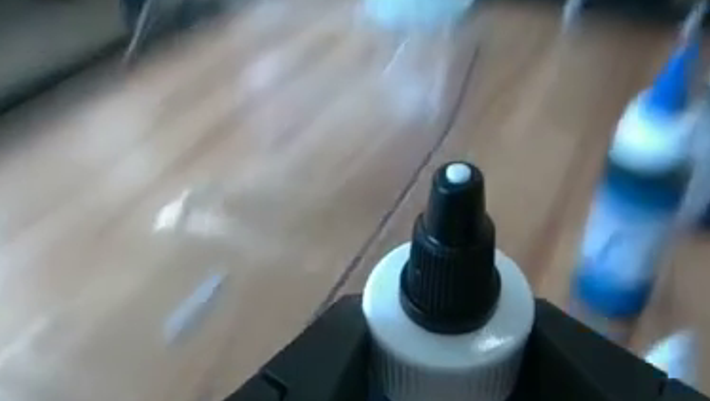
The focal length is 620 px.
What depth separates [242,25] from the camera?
1.893 ft

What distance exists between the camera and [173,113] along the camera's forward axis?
44.2cm

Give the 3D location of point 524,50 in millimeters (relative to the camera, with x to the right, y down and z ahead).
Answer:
(145, -127, 517)

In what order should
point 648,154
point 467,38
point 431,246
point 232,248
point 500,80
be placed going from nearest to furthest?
point 431,246
point 648,154
point 232,248
point 500,80
point 467,38

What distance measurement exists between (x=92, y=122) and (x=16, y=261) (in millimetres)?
144

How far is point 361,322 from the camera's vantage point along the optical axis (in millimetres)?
93

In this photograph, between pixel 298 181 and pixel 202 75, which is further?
pixel 202 75

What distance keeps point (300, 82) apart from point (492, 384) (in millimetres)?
411

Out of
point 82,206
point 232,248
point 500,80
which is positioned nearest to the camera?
point 232,248

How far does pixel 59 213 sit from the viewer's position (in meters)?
0.351

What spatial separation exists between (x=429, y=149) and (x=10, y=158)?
0.264m

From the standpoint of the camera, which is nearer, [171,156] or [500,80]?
[171,156]

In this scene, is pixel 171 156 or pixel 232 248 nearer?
pixel 232 248

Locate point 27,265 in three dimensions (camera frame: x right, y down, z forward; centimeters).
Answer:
(-16.2, 3.2, 31.5)

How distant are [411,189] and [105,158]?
0.194 m

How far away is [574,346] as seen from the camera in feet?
0.271

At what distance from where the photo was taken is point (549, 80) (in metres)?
0.468

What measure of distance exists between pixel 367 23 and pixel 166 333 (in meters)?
0.385

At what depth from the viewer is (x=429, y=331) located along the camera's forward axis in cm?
8.9

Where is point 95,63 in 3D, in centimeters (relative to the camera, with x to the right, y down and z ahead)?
(-20.2, -10.7, 49.9)

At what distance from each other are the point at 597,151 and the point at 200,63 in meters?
0.317

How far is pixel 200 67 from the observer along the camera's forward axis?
505mm

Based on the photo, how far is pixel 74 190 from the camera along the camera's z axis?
1.207 ft
